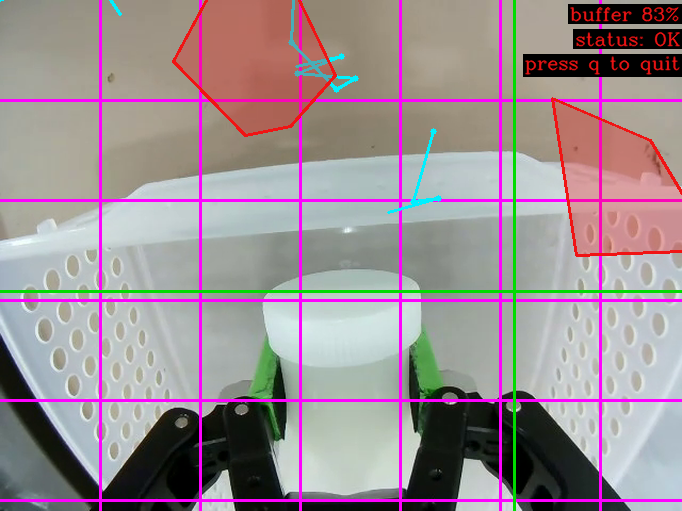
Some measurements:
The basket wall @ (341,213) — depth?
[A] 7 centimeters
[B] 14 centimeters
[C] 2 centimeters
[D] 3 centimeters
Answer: A
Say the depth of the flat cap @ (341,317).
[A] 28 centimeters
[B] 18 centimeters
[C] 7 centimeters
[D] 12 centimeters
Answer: D
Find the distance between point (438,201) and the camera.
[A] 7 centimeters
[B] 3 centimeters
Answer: A
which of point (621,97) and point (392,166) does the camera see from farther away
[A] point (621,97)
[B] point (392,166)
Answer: A
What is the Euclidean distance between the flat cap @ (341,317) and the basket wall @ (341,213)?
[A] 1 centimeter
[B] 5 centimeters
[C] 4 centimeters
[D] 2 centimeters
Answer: B
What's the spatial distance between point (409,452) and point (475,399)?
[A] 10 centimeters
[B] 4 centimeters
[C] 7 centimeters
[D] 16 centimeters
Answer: B
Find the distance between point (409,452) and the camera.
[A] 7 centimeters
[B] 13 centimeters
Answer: B
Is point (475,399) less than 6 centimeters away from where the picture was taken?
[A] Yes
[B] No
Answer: B
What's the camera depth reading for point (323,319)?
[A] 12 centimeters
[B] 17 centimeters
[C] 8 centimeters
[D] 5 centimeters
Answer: A
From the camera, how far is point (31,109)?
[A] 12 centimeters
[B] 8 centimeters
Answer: A
